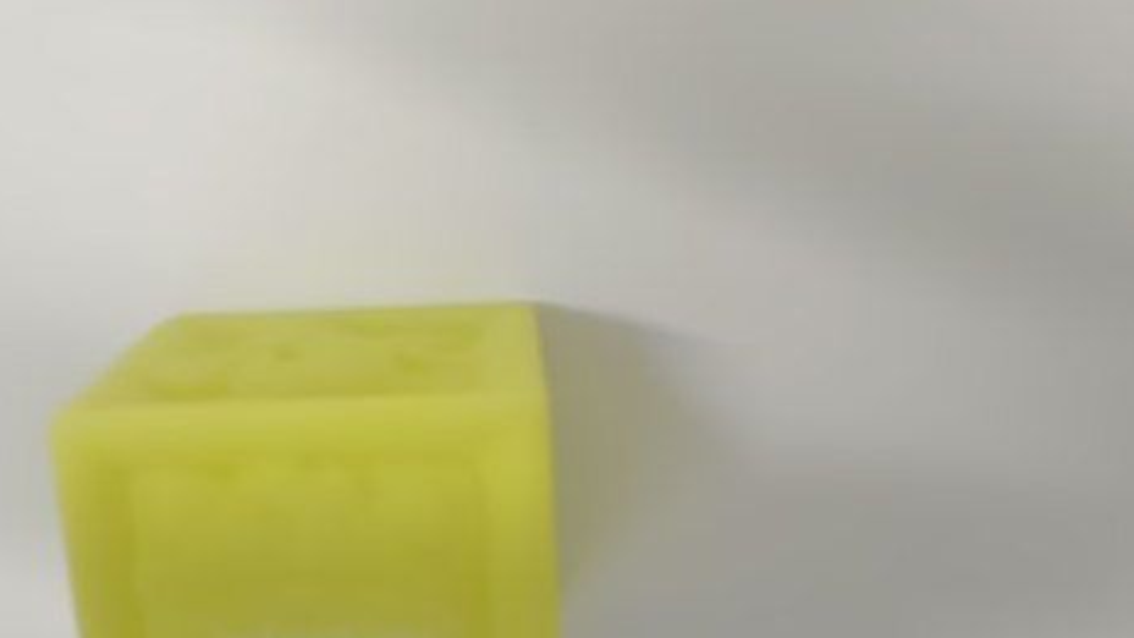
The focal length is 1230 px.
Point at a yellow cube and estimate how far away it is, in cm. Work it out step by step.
Position in the image: (306, 504)
Endpoints: (73, 590), (554, 569)
Size in pixels = √((554 − 73)² + (590 − 569)²) = 481 px
Physical size ≈ 5.5 cm
Depth = focal length × physical size / size in pixels = 1230 × 5.5 / 481 = 14.1 cm
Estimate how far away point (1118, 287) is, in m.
0.18
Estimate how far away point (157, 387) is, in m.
0.15
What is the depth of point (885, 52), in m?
0.17
